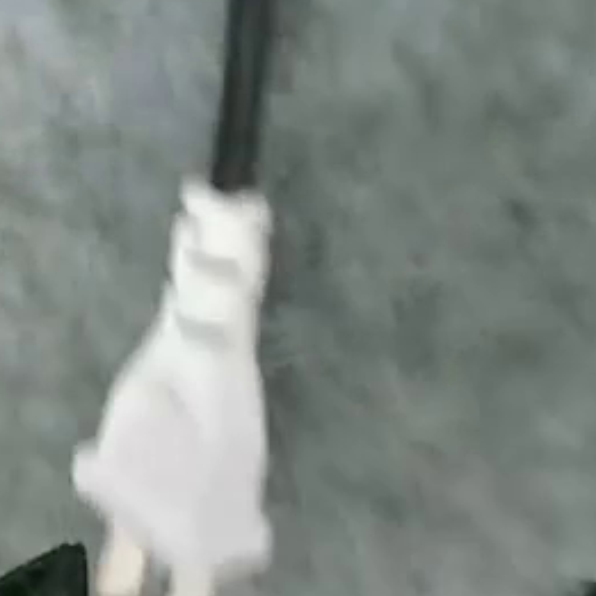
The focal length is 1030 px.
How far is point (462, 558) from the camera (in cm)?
12.9
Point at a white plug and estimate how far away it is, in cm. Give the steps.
Pixel: (174, 469)
Opposite edges: (101, 422), (263, 422)
Size in the image = 263 - 101 = 162 px
True size ≈ 1.9 cm
Depth = focal length · true size / size in the image = 1030 · 1.9 / 162 = 12.1 cm
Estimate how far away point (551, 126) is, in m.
0.098
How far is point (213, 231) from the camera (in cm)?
10.4
